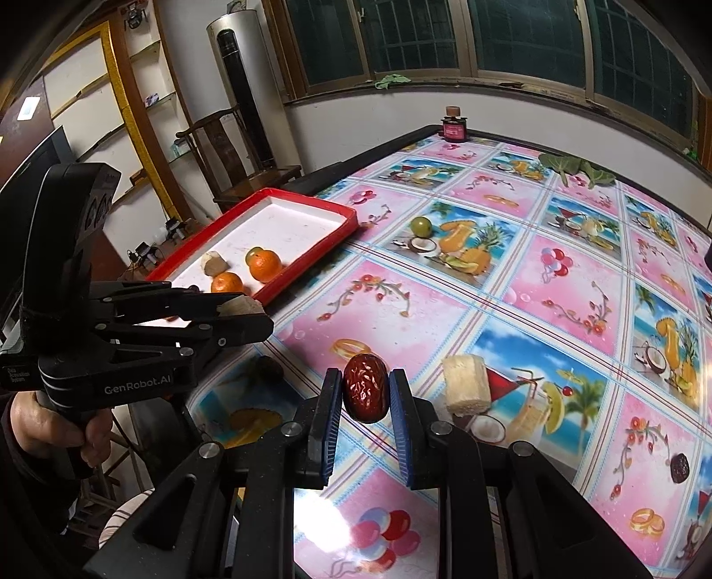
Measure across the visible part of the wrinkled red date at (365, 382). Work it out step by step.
Physical size ≈ 3.3 cm
Edge pixels: (364, 352), (367, 424)
Size in pixels = √((367 − 364)² + (424 − 352)²) = 72 px
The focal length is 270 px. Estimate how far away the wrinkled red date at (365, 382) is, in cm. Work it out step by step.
Depth = focal length × physical size / size in pixels = 270 × 3.3 / 72 = 12.4 cm
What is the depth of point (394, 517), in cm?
13.2
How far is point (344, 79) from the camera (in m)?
1.38
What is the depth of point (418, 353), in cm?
21.1
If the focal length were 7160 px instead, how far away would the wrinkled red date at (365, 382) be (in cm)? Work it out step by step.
Depth = focal length × physical size / size in pixels = 7160 × 3.3 / 72 = 328.2 cm
